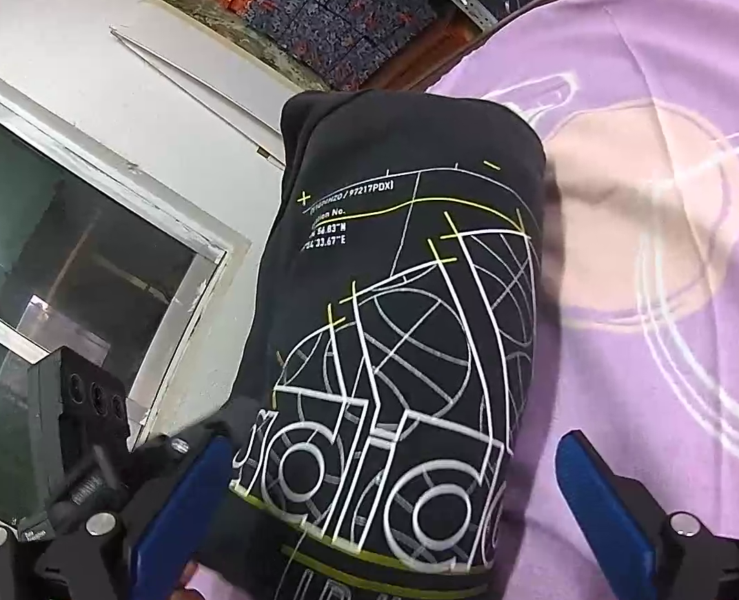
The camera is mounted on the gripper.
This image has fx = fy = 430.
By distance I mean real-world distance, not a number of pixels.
The direct distance between the spot at x=202, y=38 and the spot at x=100, y=81 works out to 37.1cm.
The distance from the camera to the spot at x=477, y=353 is 13.1cm.
Measured from the camera, the spot at x=468, y=367 is 12.8cm away.
Of the spot at x=100, y=81 and the spot at x=202, y=38, nearest the camera position is the spot at x=100, y=81.
The Euclidean distance from the spot at x=243, y=141 to the spot at x=172, y=298 measures 53.5cm.
Seen from the camera, the spot at x=136, y=19 lies at a depth of 101.9cm.
Along the camera's viewing axis, the spot at x=172, y=298 is 119.5cm out.
In camera coordinates, the spot at x=243, y=141 has a depth of 125.0cm.
